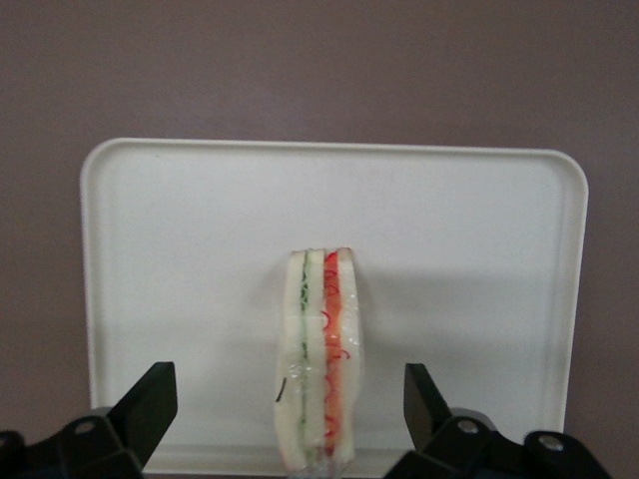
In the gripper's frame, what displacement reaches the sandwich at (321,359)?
Right: 0.5 in, down: 1.1 in, forward: 2.7 in
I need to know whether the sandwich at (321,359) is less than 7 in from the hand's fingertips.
Yes
